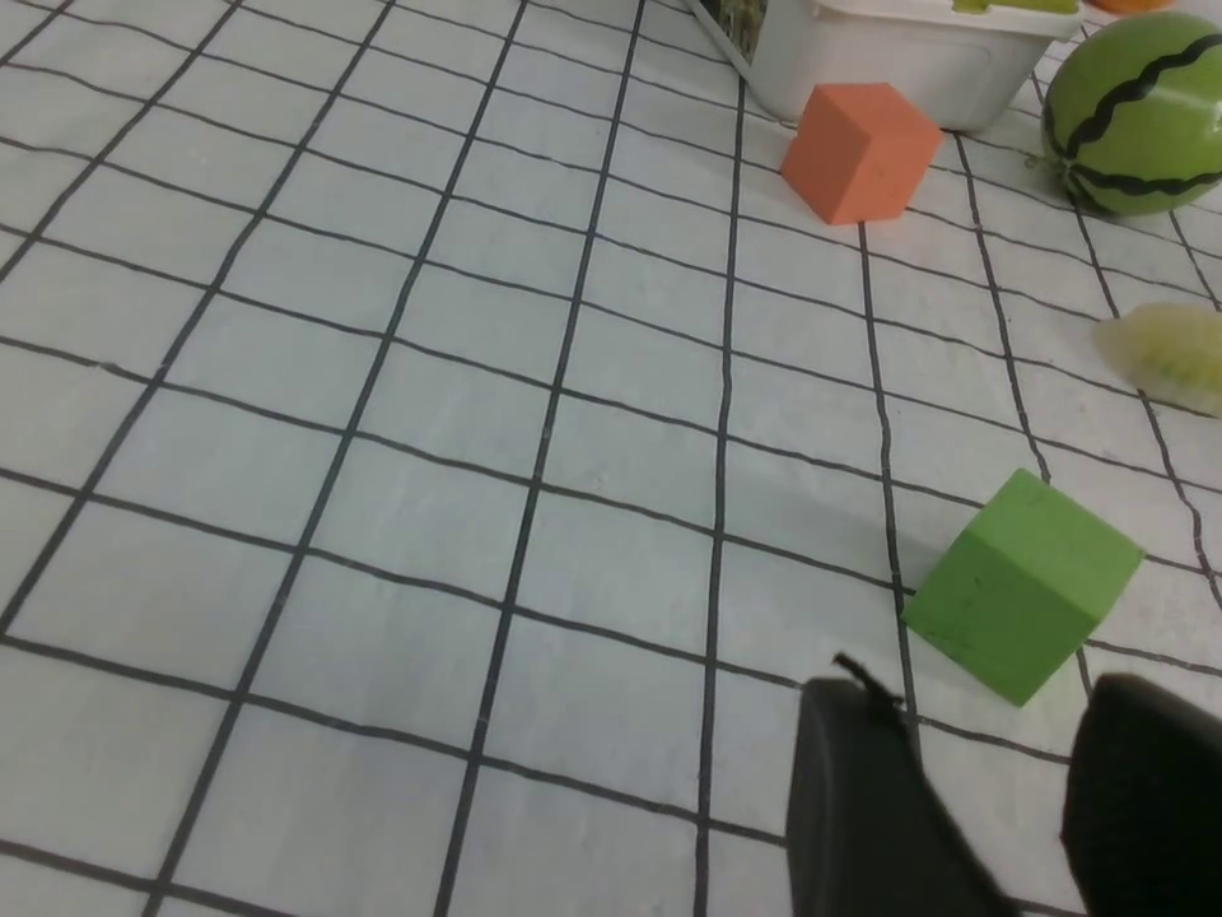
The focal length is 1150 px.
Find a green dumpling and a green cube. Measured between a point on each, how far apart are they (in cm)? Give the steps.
Green dumpling: at (1188, 361), depth ~ 38.2 cm
Green cube: at (1024, 617), depth ~ 26.2 cm
Gap across the image ~ 12.6 cm
Depth gap = 38.2 - 26.2 = 12.0 cm
Straight-line distance = sqrt(gap across the image**2 + depth gap**2) = sqrt(12.6**2 + 12.0**2) = 17.4 cm
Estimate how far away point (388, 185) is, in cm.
37.0
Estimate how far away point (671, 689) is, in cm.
25.5
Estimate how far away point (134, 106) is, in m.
0.368
